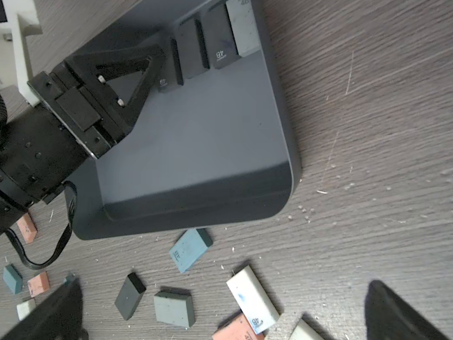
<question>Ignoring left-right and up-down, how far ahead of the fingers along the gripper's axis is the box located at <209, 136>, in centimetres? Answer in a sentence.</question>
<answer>To be level with the box located at <209, 136>, the gripper must still advance 17.6 cm.</answer>
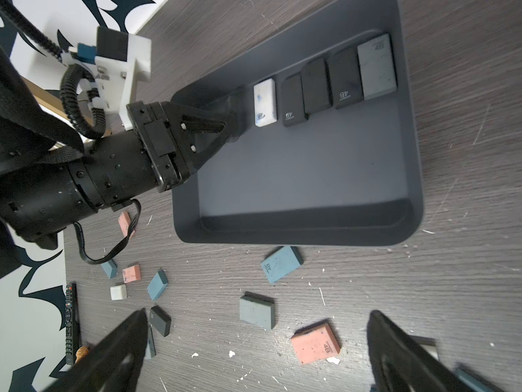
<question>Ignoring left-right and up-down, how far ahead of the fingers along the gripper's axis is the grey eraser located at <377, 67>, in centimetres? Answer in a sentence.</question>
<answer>To be level with the grey eraser located at <377, 67>, the gripper must still advance 15.8 cm.</answer>
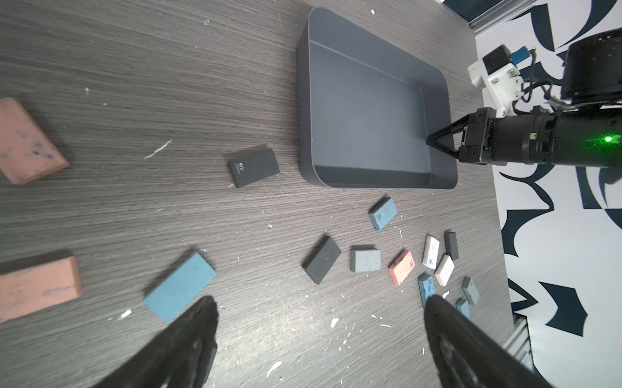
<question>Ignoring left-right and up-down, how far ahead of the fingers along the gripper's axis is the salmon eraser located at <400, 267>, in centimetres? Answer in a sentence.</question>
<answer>To be level with the salmon eraser located at <400, 267>, the gripper must still advance 16.7 cm.</answer>
